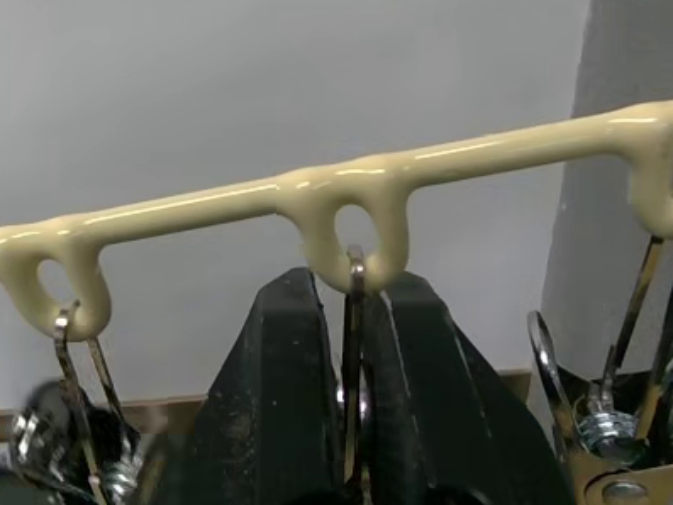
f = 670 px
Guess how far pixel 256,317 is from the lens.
Approx. 8.1 centimetres

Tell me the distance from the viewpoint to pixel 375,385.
Approx. 8.2 centimetres

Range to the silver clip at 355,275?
Approx. 9.2 centimetres

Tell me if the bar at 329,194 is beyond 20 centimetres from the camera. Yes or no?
No

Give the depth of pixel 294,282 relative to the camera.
Approx. 8.6 centimetres

